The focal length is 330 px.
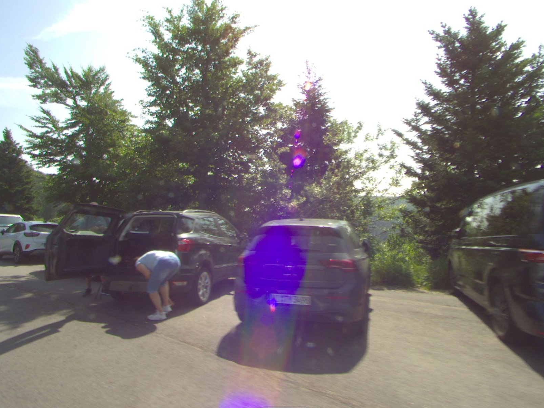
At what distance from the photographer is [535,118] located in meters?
8.29

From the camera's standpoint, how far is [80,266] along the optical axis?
16.7ft

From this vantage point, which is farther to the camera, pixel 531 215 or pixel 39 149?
pixel 39 149

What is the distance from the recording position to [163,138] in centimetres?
1061

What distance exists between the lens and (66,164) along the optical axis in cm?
1637

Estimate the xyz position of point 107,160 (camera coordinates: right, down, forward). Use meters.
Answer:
(-9.40, -2.39, 19.53)

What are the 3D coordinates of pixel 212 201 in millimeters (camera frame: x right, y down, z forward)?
(-2184, -82, 12426)

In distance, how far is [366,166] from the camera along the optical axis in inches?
416

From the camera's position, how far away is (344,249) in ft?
12.8

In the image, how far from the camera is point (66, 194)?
16.0 meters

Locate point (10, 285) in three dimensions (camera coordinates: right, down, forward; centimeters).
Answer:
(-571, 171, 746)

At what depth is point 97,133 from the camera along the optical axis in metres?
16.6

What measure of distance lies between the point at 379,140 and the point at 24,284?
1002 cm

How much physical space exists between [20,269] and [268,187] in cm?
926

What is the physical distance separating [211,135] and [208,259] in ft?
17.4

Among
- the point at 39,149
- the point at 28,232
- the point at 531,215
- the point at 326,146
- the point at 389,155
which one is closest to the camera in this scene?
the point at 531,215

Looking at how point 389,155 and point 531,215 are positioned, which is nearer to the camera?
point 531,215

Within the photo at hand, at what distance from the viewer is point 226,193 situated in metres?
11.5

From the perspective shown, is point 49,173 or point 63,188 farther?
point 49,173

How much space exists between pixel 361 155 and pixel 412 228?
4432 mm

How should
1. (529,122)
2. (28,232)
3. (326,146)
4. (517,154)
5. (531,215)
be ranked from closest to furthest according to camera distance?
(531,215), (529,122), (517,154), (28,232), (326,146)

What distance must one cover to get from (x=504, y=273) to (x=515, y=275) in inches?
12.3

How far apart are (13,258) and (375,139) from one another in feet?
49.3
